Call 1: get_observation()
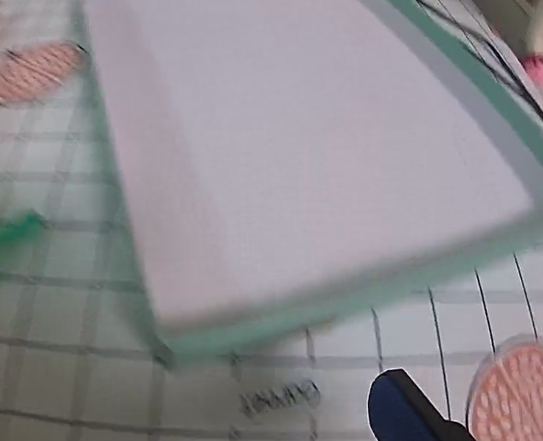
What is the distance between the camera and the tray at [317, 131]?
It's roughly 0.241 meters from the lens.
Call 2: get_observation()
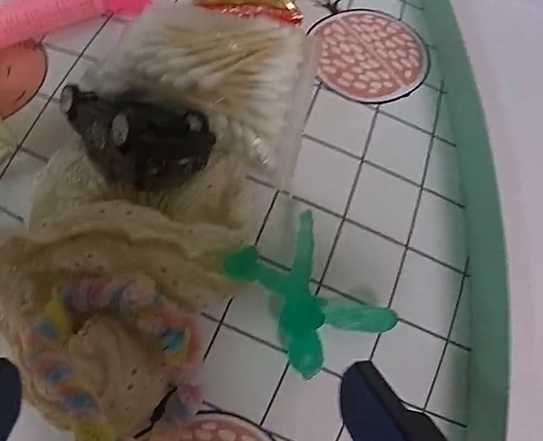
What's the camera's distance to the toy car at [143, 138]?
Roughly 0.136 meters.
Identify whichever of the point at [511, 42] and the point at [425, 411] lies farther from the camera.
The point at [511, 42] is the farther one.
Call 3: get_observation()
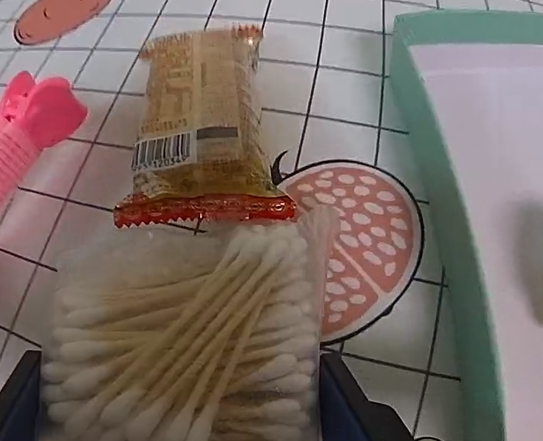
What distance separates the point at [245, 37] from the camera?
The camera is 0.175 meters from the point at [245, 37].
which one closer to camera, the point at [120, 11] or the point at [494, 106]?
The point at [494, 106].
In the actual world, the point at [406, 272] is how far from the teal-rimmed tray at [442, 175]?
0.034 meters
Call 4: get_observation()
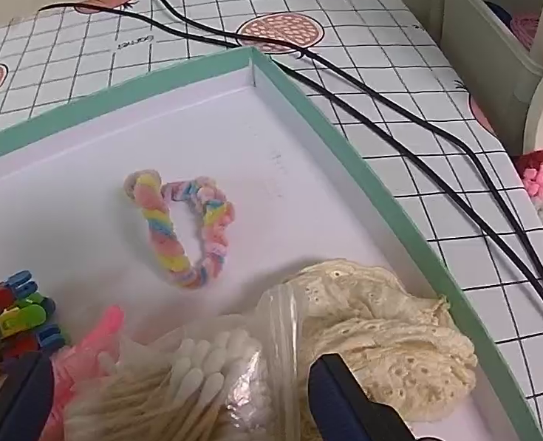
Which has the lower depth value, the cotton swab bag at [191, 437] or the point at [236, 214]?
The cotton swab bag at [191, 437].
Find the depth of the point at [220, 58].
Maybe 0.267 meters.
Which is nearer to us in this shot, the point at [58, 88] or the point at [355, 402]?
The point at [355, 402].
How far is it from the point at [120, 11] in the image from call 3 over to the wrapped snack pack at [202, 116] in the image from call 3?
0.130 meters
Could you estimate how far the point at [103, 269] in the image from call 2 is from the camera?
It's roughly 0.131 meters from the lens.
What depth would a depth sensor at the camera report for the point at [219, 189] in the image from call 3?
Close to 0.134 meters.
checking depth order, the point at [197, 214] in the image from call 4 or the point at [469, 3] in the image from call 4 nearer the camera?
It's the point at [197, 214] in the image from call 4.
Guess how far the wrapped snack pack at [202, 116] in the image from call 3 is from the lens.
0.147 meters.
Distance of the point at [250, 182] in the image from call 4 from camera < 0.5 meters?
Yes.
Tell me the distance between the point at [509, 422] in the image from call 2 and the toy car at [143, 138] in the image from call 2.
About 0.155 meters apart.
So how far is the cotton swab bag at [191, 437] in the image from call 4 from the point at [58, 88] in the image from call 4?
Straight line: 0.280 meters.
